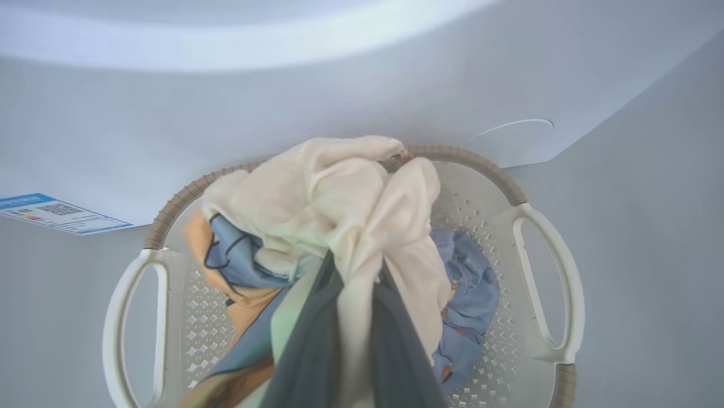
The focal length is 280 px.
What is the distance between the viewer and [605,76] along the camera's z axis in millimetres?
197

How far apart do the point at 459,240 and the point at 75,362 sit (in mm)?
437

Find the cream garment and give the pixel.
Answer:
(339, 192)

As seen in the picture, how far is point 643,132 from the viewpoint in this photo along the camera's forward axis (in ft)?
1.235

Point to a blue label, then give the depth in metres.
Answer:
[50,213], 0.225 metres

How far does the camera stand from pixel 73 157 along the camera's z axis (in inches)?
6.43

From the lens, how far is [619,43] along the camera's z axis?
0.540 feet

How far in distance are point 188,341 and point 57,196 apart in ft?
0.490

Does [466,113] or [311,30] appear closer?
[311,30]

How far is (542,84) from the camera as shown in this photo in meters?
0.193

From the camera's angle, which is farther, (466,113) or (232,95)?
(466,113)

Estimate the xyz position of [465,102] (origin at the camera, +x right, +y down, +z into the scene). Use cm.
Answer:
(7.4, -6.8, 19.7)

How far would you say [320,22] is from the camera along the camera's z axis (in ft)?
0.434

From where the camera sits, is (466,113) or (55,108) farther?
(466,113)

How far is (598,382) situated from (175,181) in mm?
451

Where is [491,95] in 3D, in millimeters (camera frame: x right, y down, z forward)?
(92, -73, 195)

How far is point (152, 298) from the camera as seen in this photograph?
32.2 cm

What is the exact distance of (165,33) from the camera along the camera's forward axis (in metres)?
0.120

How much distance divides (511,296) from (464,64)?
0.182 meters
